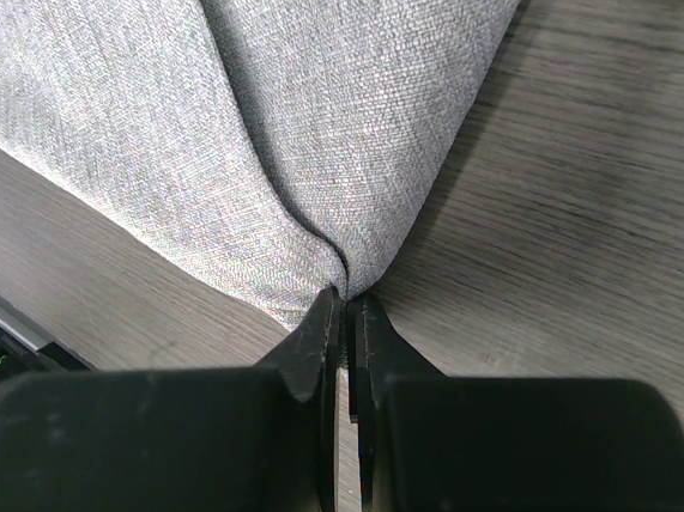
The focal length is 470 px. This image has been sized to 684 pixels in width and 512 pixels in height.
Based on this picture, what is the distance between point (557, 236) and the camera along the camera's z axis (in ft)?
0.356

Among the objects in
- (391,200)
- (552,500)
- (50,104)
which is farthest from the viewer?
(50,104)

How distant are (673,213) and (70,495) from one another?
108 millimetres

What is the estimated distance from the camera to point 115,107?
0.511ft

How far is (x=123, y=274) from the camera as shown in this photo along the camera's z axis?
24.0 centimetres

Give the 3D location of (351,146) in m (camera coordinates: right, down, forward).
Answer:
(0.002, -0.026, 0.112)

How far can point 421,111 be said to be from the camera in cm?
10.1

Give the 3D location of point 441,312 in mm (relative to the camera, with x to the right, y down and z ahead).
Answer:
(30, 17, 138)

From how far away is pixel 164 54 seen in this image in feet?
0.442

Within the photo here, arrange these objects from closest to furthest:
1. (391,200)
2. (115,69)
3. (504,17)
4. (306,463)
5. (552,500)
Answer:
(552,500)
(306,463)
(504,17)
(391,200)
(115,69)

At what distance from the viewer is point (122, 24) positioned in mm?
140

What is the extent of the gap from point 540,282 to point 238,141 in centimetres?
9.0

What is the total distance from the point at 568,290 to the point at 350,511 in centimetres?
17.1

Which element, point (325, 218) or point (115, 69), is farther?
point (115, 69)

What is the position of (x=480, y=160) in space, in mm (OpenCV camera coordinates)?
(33, -23, 110)

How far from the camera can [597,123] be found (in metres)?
0.093

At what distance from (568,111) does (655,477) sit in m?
0.084

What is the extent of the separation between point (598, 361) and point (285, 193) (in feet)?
0.309

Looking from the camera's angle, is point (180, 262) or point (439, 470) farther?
point (180, 262)

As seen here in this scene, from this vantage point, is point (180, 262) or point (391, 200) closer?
point (391, 200)

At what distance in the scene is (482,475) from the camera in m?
0.030

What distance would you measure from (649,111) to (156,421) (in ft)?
0.324

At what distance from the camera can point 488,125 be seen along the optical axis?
105mm
